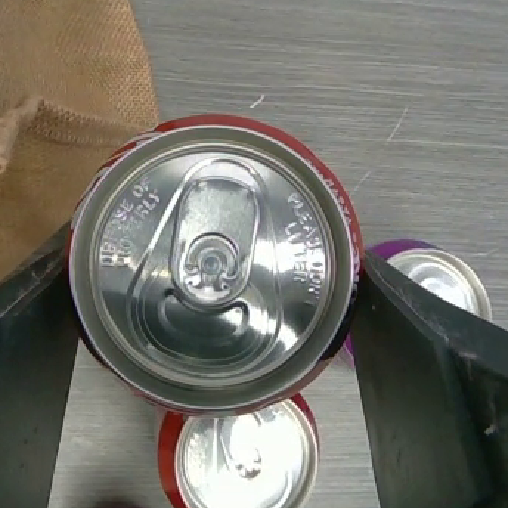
Can I get the width of the red aluminium soda can @ (216, 239), in mm? 60
What's the depth to the red aluminium soda can @ (216, 239), in mm? 120
